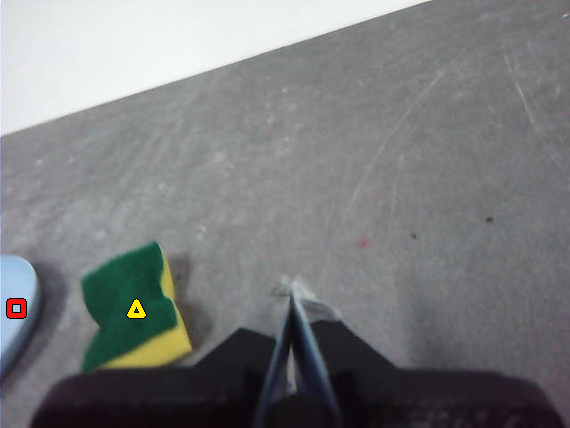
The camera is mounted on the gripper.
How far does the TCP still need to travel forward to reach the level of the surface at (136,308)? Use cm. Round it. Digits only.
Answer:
12
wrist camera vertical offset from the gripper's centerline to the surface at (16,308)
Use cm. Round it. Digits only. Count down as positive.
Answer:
14
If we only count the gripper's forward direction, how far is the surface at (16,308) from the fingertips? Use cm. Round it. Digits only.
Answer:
19
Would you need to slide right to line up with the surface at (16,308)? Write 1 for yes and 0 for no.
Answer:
0
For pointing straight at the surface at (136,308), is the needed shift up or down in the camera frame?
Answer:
down
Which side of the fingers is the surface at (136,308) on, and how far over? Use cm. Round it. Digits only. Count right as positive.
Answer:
-11
